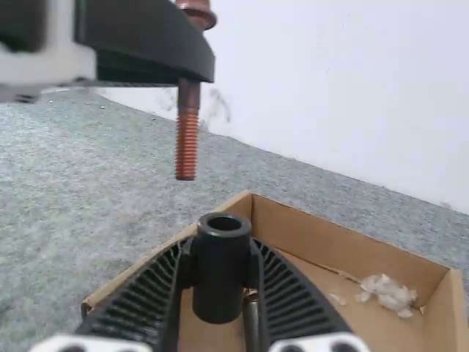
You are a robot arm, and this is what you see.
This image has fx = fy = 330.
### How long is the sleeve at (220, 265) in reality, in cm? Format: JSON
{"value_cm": 4.0}

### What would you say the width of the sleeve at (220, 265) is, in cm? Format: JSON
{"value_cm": 1.9}

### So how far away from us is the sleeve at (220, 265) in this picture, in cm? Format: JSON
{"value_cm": 11.2}

